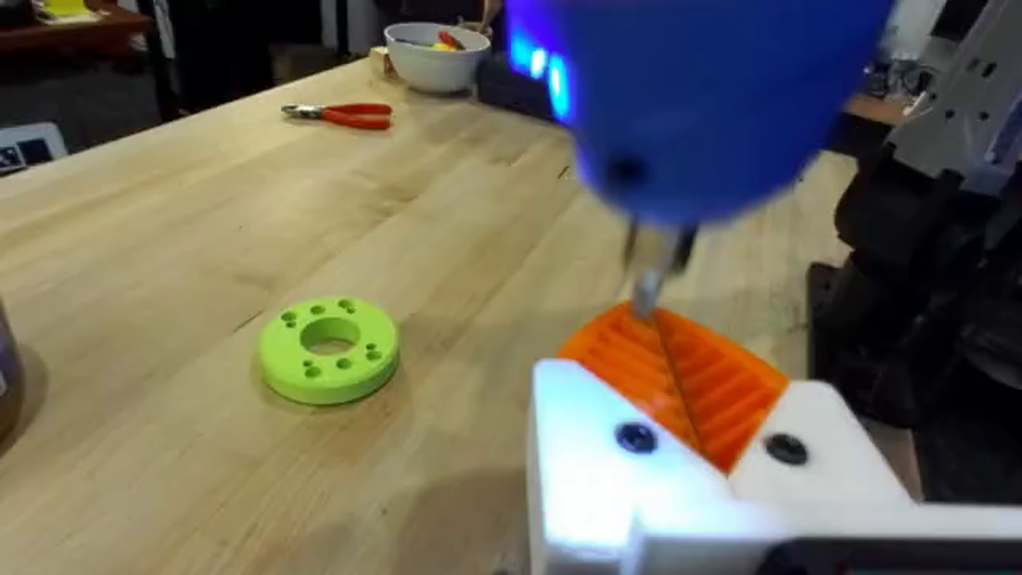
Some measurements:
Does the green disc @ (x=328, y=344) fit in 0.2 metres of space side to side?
Yes.

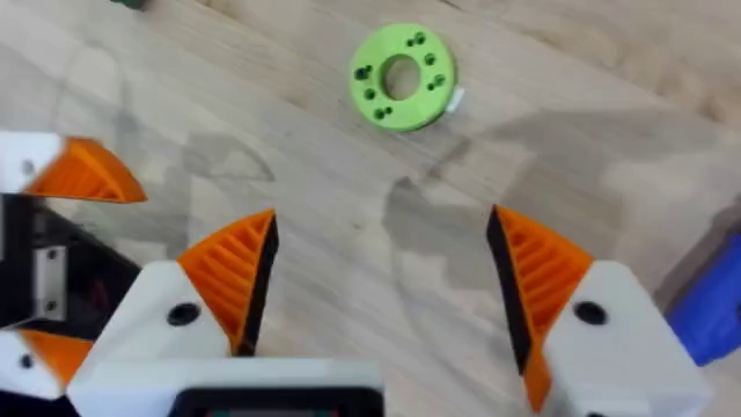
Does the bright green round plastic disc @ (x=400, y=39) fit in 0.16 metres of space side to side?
Yes.

